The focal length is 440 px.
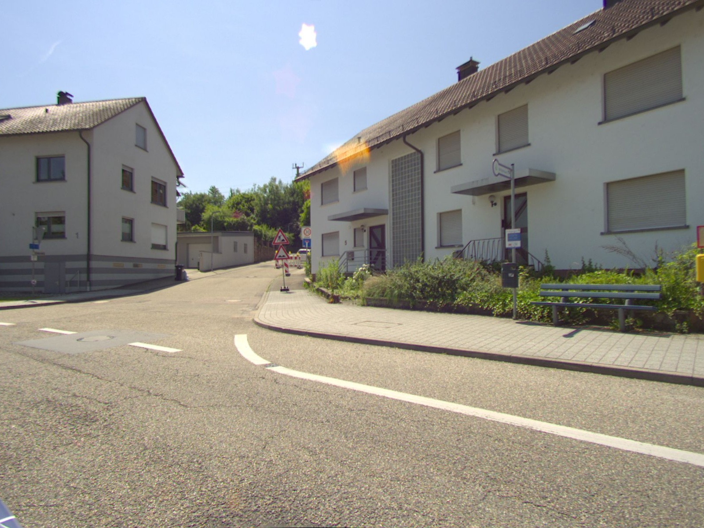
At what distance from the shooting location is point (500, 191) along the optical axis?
46.8ft

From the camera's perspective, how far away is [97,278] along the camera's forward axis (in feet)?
68.2

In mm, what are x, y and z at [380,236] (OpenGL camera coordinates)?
(1231, 1192, -19659)

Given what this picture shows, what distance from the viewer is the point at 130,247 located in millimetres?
23517

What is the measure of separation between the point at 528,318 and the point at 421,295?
2.98 m

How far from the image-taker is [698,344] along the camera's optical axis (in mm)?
6987

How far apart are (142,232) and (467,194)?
61.3 ft

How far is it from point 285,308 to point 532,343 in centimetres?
849

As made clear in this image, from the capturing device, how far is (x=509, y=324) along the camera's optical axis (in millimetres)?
9141

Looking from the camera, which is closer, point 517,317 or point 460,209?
point 517,317

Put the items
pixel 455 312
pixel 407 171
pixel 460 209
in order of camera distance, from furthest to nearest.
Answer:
1. pixel 407 171
2. pixel 460 209
3. pixel 455 312

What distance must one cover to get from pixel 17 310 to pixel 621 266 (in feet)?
62.2

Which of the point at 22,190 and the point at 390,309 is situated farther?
the point at 22,190

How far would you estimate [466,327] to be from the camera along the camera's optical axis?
908cm

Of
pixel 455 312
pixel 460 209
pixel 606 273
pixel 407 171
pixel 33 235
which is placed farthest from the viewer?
pixel 33 235

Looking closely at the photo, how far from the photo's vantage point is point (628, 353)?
6551mm

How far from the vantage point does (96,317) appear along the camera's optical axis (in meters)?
12.6

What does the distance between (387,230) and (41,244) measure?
17.1 metres

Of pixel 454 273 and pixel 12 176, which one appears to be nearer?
pixel 454 273

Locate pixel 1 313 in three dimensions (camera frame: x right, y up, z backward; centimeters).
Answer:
(-1207, -165, -1425)

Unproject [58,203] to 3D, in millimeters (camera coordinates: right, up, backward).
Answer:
(-14496, 2883, -20647)

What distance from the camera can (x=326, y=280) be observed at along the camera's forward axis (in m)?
17.4

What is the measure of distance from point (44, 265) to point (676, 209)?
80.9 feet
